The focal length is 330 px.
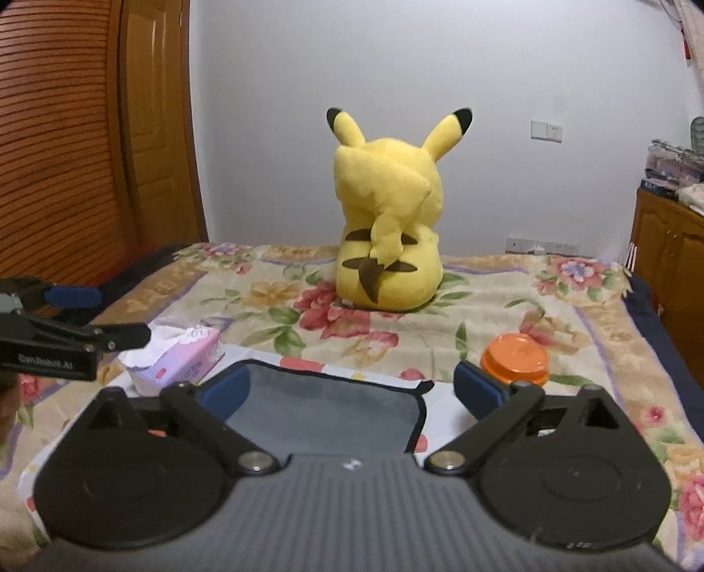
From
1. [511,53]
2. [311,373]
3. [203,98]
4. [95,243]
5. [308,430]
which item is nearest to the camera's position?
[308,430]

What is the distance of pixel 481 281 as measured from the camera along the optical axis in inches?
30.50

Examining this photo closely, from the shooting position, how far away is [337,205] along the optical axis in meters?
1.691

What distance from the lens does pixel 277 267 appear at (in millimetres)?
924

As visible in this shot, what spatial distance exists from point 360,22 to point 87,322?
65.79 inches

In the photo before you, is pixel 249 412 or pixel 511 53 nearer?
pixel 249 412

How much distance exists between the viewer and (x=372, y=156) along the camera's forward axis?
0.579 meters

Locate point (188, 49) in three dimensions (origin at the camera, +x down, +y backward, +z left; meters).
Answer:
(-1.490, -1.409, 1.030)

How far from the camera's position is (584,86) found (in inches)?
41.15

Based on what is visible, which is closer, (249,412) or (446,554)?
(446,554)

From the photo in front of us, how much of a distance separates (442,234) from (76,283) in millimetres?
1581

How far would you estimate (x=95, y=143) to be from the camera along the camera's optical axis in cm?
64.0

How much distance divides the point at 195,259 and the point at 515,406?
1013 mm

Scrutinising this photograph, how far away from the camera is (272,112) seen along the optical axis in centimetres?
153.0

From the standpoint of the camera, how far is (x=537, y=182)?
1359 millimetres

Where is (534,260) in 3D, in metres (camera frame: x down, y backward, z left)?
(-0.083, -0.835, -0.517)

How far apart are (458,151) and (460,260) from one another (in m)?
0.803

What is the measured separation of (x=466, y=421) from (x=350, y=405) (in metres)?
0.160

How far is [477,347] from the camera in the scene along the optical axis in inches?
22.13

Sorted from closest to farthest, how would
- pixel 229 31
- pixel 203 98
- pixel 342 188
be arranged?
pixel 342 188 < pixel 229 31 < pixel 203 98

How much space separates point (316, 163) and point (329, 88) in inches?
16.29

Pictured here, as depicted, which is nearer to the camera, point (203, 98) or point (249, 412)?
point (249, 412)

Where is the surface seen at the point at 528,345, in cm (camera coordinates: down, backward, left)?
(6.3, -32.4, -19.4)
